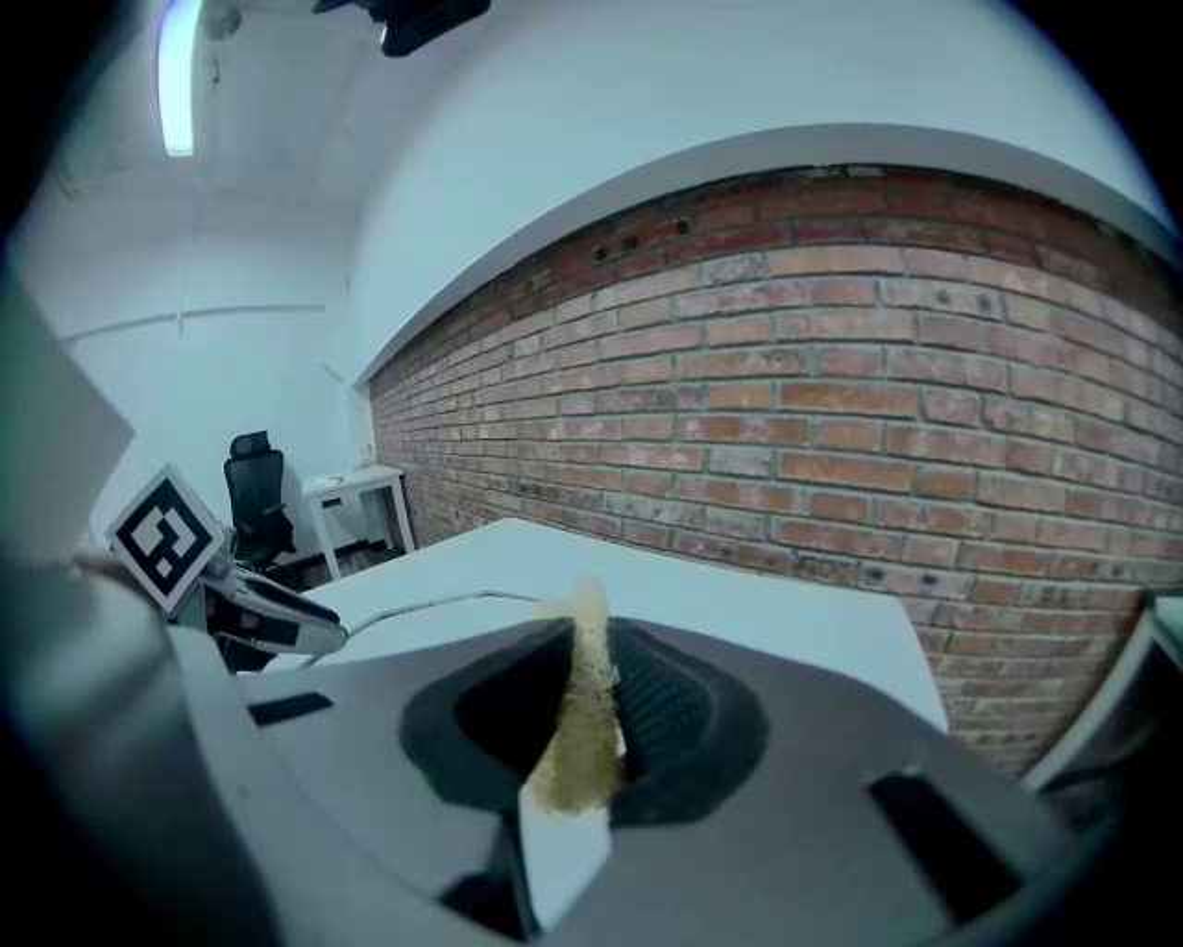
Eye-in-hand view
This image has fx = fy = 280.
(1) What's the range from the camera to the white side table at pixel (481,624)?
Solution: 0.315m
